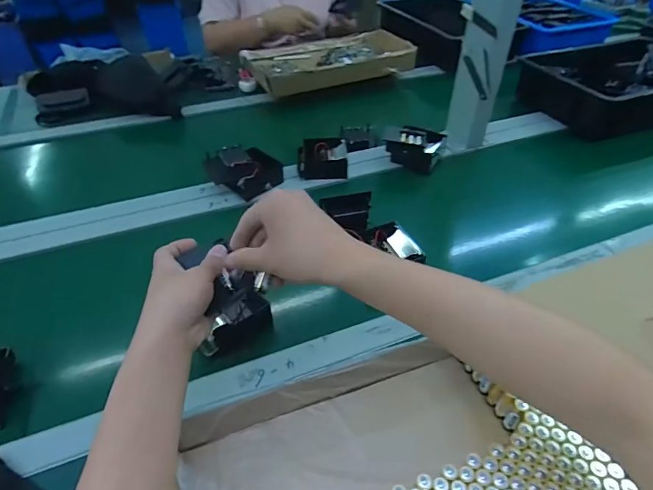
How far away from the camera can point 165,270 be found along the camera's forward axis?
0.417 meters

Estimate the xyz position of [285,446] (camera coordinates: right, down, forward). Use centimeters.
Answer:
(-4.1, 20.3, 42.3)

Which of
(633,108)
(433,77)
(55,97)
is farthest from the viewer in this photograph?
(433,77)

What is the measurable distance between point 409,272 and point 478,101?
0.584 metres

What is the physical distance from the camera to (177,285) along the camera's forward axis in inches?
15.78

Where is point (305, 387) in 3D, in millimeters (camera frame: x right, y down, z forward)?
(-21, 143, 422)

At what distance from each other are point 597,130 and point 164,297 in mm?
893

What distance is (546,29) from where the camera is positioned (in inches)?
47.09

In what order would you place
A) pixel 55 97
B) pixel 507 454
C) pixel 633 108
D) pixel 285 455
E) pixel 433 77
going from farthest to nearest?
pixel 433 77 > pixel 55 97 > pixel 633 108 > pixel 285 455 > pixel 507 454

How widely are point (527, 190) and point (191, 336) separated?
32.37 inches

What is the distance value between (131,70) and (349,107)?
55.9 cm

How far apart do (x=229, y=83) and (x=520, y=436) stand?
107.7 centimetres

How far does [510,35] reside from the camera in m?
0.708

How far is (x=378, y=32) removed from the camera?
120.1 centimetres

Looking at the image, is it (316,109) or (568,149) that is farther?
(316,109)

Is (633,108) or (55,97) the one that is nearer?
(633,108)

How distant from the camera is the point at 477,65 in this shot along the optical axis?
0.764m

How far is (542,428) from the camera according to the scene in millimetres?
388

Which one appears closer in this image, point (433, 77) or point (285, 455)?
point (285, 455)

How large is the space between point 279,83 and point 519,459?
89.6 centimetres

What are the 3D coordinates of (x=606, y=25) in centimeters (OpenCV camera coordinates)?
(81.7, -64.2, 122.2)

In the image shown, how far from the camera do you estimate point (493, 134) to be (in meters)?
0.885

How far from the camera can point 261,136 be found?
3.687 ft
